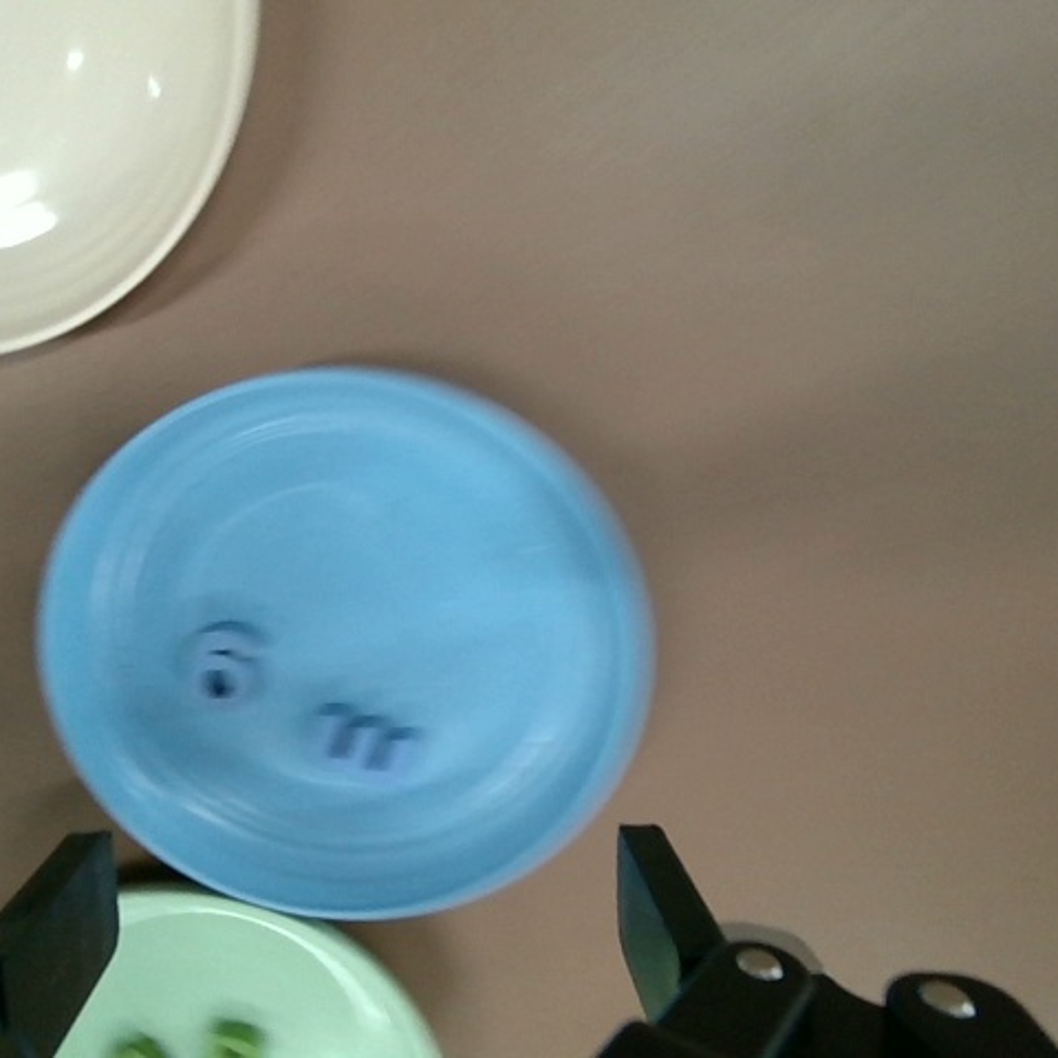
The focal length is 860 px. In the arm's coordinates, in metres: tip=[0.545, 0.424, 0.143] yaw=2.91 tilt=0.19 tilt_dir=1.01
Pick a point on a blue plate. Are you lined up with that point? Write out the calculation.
Blue plate: pixel (347, 629)
Where the gripper would land: (412, 587)
Offset right in the image ~ -0.023 m
Offset up in the image ~ -0.016 m
Image right, in the arm's axes = (cos(yaw), sin(yaw)) = (cos(2.91), sin(2.91)) = (-0.973, 0.230)
Image up, in the arm's axes = (-sin(yaw), cos(yaw)) = (-0.230, -0.973)
Move = offset right * image right + offset up * image up = -0.023 * (-0.973, 0.230) + (-0.016) * (-0.230, -0.973) = (0.026, 0.010) m
Goal = tip + move = (0.545, 0.424) + (0.026, 0.010) = (0.571, 0.434) m
Distance to move = sqrt(0.026**2 + 0.010**2) = 0.028 m
Lined up (within 0.02 m)? 0.028 >= 0.02, so no
